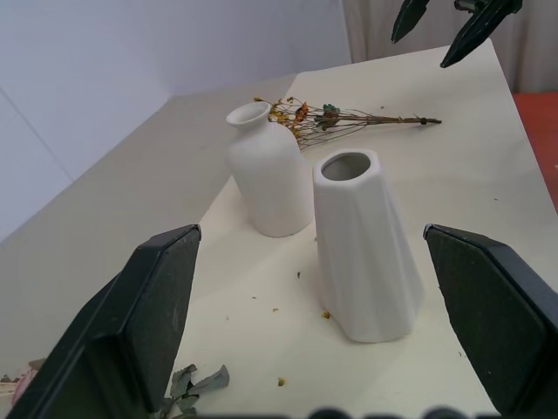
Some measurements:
Q1. How much distance separates the camera from the cone vase @ column 362, row 253, in centimetres?
A1. 23.3 cm, roughly.

Q2. Is the point at column 132, row 122 or the point at column 30, row 132 the nearer one?
A2. Looks like the point at column 30, row 132.

Q3. More than 11 cm between the camera and the point at column 101, row 305?
A3. no

Q4. Work out whether the point at column 207, row 218 or the point at column 48, row 175 is the more distant one.
A4. the point at column 48, row 175

Q5. Please tell me the depth of the point at column 218, row 360 as seen from the camera. In centimetres, please.
A5. 30.5 cm from the camera.

